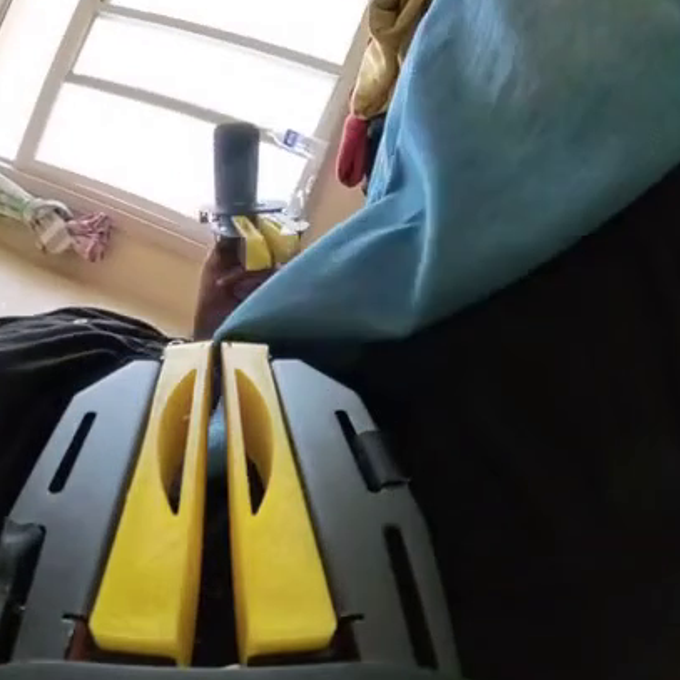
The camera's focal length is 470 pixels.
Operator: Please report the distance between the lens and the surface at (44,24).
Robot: 184.3 cm
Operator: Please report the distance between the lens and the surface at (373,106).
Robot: 77.5 cm
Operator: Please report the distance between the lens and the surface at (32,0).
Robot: 181.3 cm
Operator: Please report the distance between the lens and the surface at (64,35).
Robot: 183.8 cm
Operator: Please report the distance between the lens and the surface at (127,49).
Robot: 187.6 cm
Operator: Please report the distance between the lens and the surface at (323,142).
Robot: 181.9 cm
